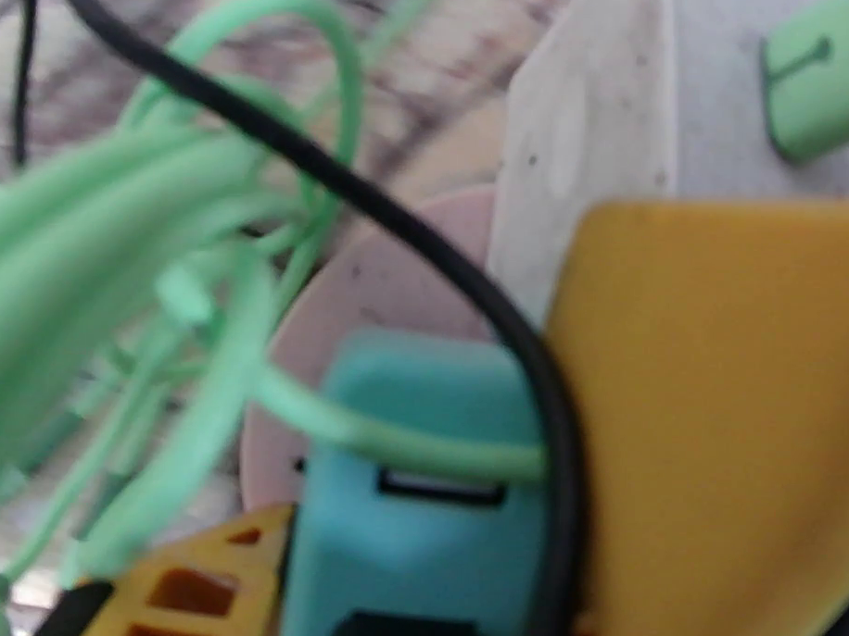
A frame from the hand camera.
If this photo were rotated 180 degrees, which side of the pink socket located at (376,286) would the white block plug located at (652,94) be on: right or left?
left
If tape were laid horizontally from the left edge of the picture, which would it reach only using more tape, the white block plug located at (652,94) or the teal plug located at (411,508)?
the white block plug
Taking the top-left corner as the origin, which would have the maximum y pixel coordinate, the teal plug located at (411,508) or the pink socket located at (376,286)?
the teal plug
